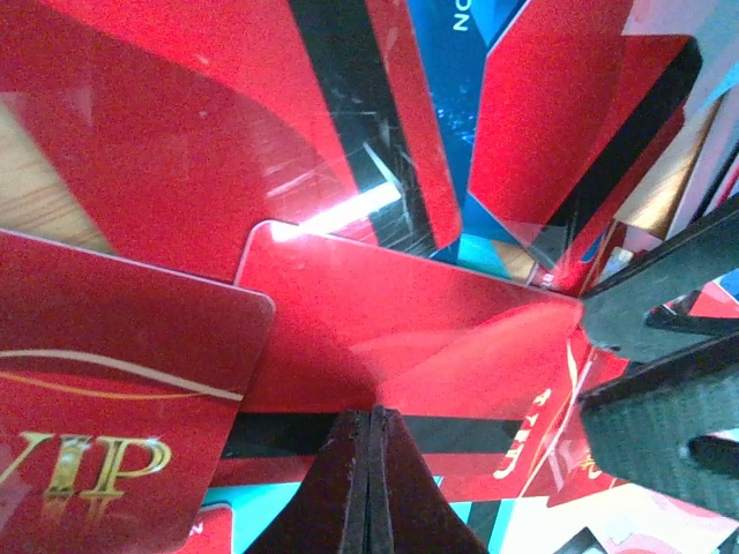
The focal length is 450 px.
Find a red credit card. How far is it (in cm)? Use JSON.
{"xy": [193, 121], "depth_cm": 6.2}
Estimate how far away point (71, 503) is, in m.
0.07
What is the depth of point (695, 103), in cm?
10.6
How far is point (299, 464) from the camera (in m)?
0.09
